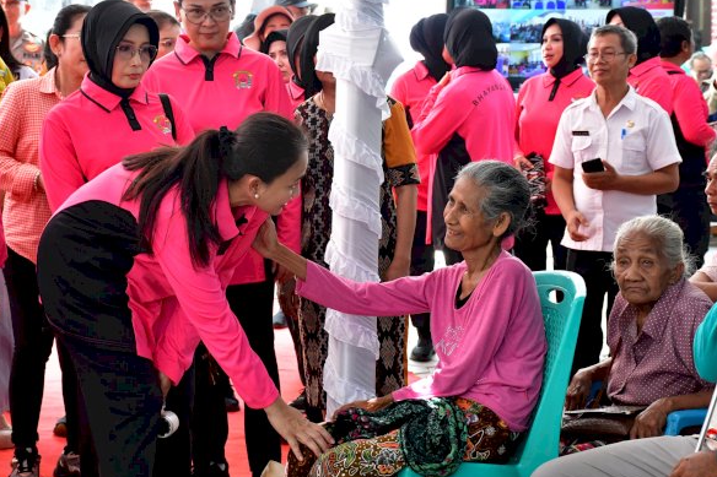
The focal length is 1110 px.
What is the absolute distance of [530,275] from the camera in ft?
8.61

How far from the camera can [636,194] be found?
3.98 meters

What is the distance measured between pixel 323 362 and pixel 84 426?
1.02 m

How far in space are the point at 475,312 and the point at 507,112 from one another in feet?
7.61

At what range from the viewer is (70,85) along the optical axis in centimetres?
354

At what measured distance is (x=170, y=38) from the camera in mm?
4522

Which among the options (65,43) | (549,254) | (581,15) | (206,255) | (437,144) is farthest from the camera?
(549,254)

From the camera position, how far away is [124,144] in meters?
2.95

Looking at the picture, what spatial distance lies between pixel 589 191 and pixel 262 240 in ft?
5.63

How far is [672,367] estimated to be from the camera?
2.75 metres

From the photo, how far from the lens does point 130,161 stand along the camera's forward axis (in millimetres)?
2434

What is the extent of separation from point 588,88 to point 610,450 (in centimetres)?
260

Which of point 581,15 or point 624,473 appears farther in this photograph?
point 581,15

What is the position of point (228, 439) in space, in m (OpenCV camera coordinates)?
(-0.48, 0.75, 4.14)

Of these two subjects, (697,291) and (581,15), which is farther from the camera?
(581,15)

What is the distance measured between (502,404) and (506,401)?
0.01 metres

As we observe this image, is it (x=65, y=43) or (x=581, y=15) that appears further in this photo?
(x=581, y=15)

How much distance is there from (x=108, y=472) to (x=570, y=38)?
3109 millimetres

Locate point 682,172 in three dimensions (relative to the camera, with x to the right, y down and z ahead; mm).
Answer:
(1518, -311, 5242)

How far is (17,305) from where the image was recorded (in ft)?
11.3

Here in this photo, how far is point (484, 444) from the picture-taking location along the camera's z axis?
8.33ft

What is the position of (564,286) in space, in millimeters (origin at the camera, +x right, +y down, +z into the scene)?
(492, 114, 2668)

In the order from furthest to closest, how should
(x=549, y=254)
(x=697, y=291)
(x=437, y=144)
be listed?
1. (x=549, y=254)
2. (x=437, y=144)
3. (x=697, y=291)
